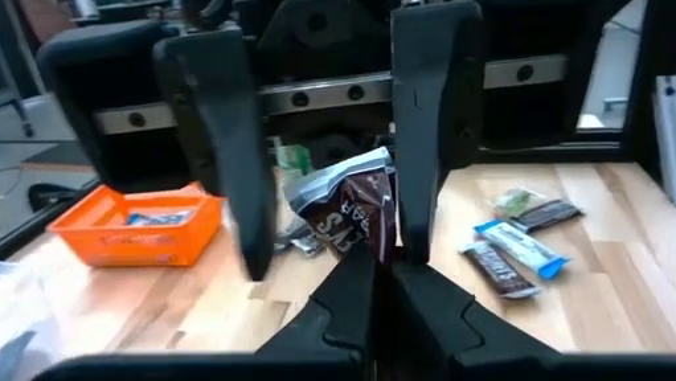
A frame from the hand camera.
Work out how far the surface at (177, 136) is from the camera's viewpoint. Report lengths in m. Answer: About 0.159 m.
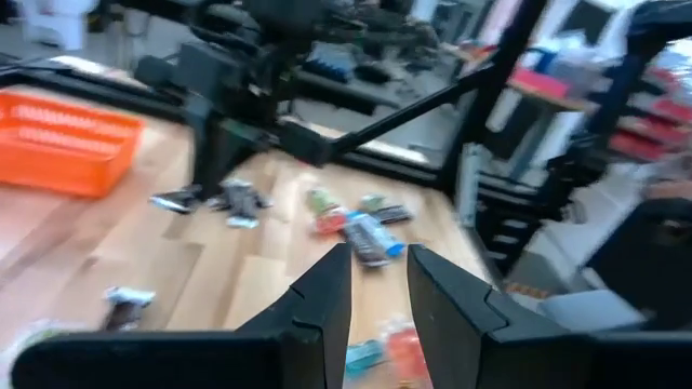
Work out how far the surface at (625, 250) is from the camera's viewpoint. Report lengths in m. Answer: About 2.018 m.
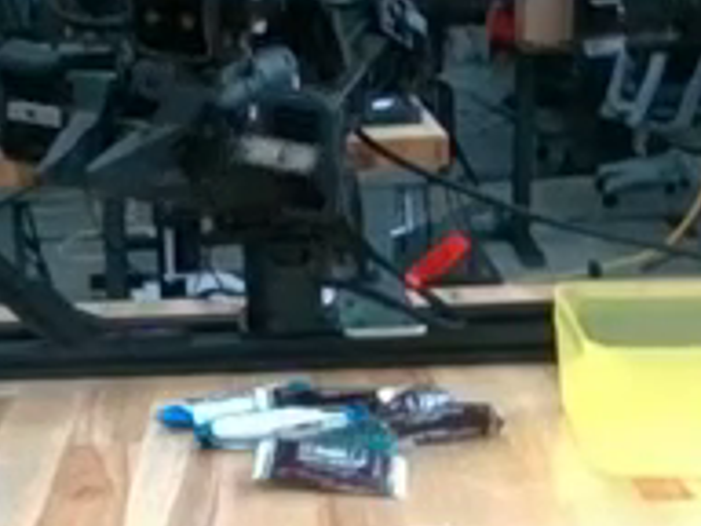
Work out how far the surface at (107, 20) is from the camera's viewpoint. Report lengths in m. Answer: About 0.608 m.
